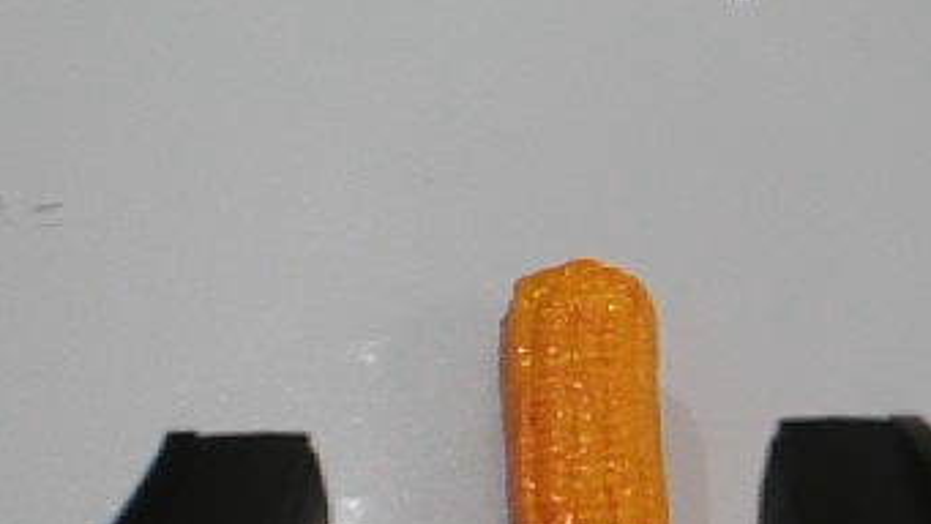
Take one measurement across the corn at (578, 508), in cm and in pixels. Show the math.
True size: about 3.9 cm
Opposite edges: (511, 514), (663, 502)
Apparent size = sqrt((663 - 511)^2 + (514 - 502)^2) = 152 px
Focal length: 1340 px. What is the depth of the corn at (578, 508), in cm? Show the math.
Depth = focal length * true size / apparent size = 1340 * 3.9 / 152 = 34.4 cm
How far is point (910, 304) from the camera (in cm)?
42.7
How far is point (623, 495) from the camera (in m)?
0.340
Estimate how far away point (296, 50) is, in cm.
55.1
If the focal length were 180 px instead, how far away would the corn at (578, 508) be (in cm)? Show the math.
Depth = focal length * true size / apparent size = 180 * 3.9 / 152 = 4.6 cm
